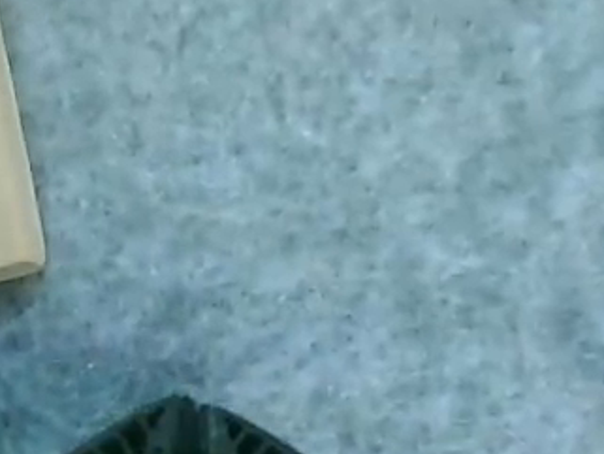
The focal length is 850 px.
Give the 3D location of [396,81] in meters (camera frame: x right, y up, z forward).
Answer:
(0.015, 0.024, 0.143)

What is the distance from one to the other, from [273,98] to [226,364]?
0.045 meters

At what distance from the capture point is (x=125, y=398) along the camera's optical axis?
13.6 centimetres

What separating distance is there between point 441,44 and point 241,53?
0.109 feet

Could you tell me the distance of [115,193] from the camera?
0.142 metres

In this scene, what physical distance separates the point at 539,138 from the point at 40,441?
95 mm

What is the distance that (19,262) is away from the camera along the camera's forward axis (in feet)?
0.435

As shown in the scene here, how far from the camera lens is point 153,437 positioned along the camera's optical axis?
11.3 cm

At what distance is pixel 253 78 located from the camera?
14.4cm

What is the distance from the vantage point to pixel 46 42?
0.486 ft

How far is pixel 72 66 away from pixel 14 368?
53 mm

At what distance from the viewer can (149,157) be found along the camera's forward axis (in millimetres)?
143

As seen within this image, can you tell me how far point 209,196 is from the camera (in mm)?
141

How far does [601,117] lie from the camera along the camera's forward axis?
14.0 centimetres

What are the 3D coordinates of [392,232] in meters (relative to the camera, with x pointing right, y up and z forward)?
(0.015, -0.001, 0.138)

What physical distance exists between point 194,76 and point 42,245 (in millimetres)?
39

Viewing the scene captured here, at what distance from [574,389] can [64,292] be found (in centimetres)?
8.3

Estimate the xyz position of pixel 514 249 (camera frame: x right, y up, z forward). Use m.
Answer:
(0.034, -0.004, 0.137)
